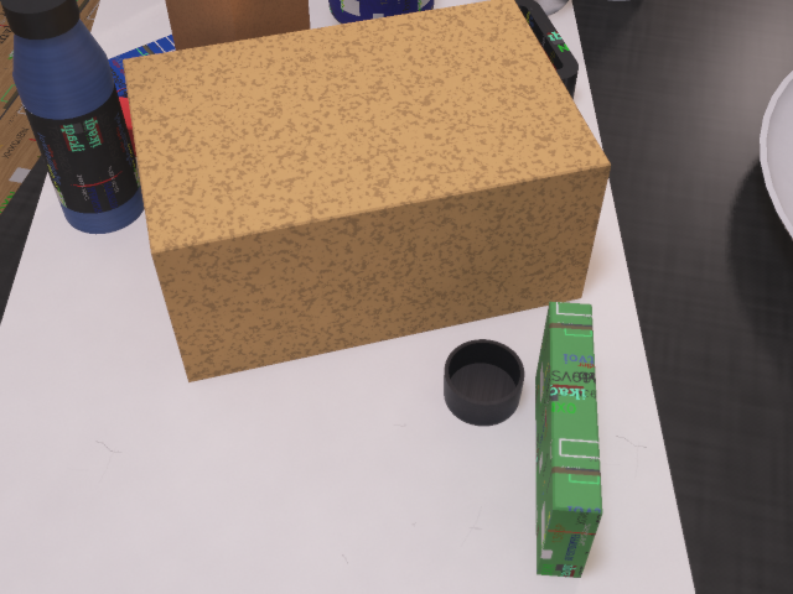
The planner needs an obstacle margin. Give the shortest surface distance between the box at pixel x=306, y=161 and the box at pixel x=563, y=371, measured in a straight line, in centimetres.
3.8
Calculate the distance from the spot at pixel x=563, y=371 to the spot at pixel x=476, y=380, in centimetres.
6.9
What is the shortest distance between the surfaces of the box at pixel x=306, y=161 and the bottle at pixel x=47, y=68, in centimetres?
0.6
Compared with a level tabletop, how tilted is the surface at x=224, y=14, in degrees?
90
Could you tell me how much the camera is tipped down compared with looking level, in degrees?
51
